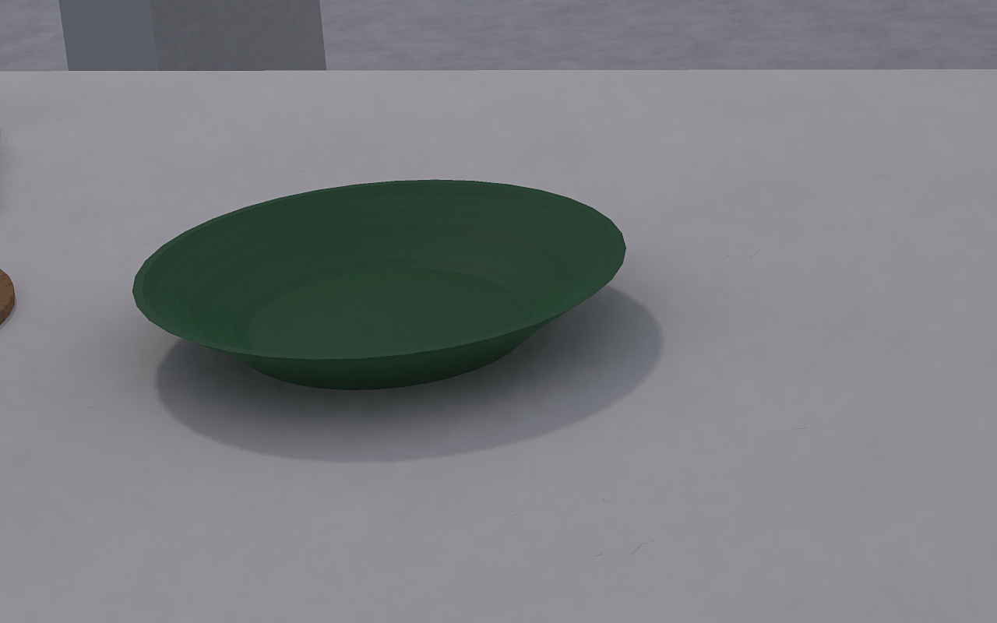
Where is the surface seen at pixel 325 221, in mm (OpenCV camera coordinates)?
(-58, -30, 905)

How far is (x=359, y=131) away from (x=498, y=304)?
0.685 feet

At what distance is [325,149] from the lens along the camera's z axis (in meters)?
1.031

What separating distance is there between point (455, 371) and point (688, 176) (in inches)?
7.55

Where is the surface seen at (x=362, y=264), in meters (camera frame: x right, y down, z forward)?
(-0.045, -0.016, 0.895)

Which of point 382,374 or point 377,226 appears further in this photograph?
point 377,226

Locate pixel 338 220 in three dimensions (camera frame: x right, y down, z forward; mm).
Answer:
(-54, -31, 906)

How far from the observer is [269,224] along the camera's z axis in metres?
0.899

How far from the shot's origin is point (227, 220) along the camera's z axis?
0.894 metres

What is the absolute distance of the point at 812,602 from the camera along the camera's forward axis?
0.667m

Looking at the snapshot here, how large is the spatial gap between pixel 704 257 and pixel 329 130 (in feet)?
0.703

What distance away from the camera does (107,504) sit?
750 millimetres

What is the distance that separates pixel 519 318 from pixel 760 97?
24.3 cm

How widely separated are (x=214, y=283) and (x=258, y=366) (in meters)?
0.068

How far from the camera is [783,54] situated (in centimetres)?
410.5

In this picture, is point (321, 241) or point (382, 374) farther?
point (321, 241)

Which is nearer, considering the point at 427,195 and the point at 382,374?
the point at 382,374

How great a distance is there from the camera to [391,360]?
0.780m

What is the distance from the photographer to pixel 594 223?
86.7 centimetres

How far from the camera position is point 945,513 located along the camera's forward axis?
707 mm

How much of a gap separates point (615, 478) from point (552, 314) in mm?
71
